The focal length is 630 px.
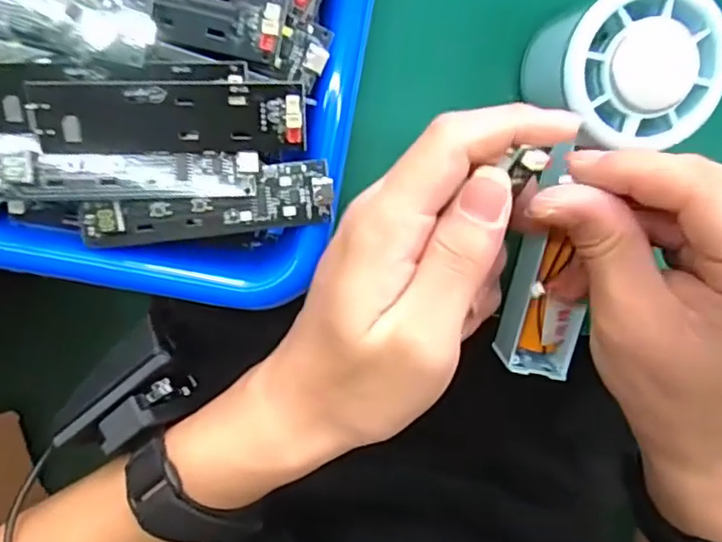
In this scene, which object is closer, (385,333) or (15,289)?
(385,333)

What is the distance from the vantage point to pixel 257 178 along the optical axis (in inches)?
8.99

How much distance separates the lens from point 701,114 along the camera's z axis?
0.223 meters

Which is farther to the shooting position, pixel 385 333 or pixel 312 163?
pixel 312 163

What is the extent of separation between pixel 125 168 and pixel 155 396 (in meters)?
0.096

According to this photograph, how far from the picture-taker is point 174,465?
0.811 ft

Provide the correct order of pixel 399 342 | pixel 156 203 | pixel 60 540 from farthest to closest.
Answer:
pixel 60 540 > pixel 156 203 > pixel 399 342

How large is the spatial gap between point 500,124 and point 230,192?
0.320ft

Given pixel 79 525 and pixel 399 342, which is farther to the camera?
pixel 79 525

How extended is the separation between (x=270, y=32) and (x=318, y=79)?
2.5 centimetres

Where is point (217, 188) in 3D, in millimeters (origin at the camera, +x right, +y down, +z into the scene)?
(-52, -30, 227)

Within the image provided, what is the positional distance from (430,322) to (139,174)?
11.5 centimetres

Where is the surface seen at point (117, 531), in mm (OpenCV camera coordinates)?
(-112, 120, 289)

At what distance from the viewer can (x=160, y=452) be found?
251 mm

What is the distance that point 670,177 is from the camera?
190mm

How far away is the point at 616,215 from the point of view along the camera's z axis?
0.205m

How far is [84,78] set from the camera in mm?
209

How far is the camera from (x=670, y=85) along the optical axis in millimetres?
217

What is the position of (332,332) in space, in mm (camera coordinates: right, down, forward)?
(-9, 20, 209)

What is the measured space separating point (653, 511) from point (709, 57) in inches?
7.08

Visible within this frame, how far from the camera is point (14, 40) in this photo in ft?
0.683

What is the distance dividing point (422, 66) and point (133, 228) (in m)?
0.146

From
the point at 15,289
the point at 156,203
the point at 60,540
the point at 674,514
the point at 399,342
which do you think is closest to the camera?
the point at 399,342
